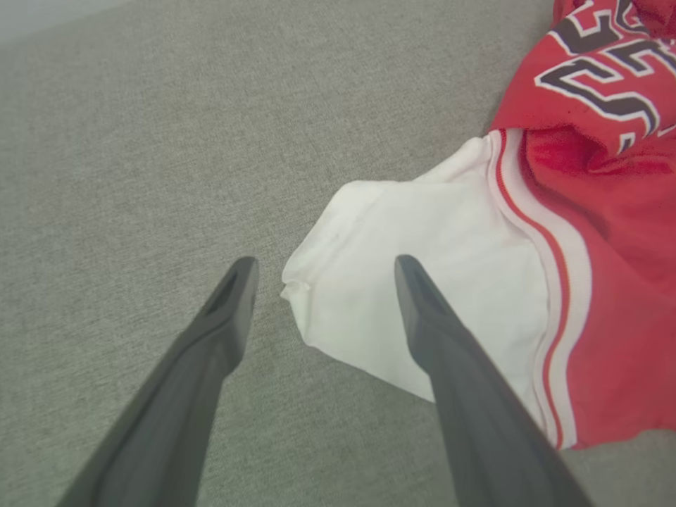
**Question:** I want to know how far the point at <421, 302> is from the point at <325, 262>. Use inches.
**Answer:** 3.1 in

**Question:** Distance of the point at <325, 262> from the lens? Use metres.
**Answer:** 0.159 m

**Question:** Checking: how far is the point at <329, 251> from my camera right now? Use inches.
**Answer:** 6.3 in

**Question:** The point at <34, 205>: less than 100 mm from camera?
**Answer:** No

